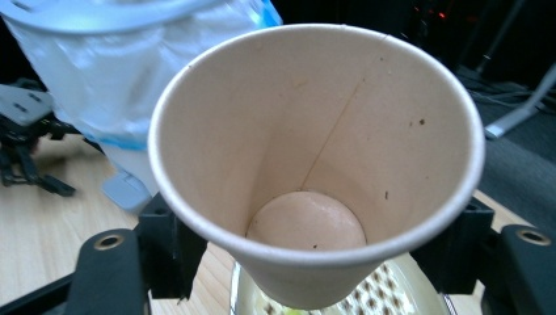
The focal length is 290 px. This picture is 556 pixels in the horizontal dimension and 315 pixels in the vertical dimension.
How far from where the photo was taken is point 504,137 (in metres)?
1.45

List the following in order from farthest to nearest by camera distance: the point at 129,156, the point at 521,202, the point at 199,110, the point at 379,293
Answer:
the point at 521,202 > the point at 129,156 > the point at 379,293 > the point at 199,110

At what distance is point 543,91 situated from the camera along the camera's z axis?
144.3 centimetres

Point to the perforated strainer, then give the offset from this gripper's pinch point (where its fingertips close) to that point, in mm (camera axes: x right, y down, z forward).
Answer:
(386,295), offset (71, 92, 94)

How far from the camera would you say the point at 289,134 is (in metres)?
0.11

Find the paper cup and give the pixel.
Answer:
[315, 163]

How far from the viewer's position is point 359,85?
8.9 cm

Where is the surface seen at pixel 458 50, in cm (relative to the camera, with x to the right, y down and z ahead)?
(90.6, -53.8, 140.9)

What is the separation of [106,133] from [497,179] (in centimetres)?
152.9

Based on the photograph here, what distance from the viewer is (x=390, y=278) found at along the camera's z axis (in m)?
0.21

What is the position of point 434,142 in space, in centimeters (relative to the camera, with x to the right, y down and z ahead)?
(4.0, -0.4, 7.1)

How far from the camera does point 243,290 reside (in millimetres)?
193

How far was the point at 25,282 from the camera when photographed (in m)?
0.31

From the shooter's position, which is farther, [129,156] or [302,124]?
[129,156]

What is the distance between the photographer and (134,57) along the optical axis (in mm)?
208

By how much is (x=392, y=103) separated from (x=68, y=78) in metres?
0.24

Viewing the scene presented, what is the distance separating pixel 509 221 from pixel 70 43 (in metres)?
0.51

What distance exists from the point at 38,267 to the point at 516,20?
7.191 feet

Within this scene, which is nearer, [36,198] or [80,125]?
[80,125]
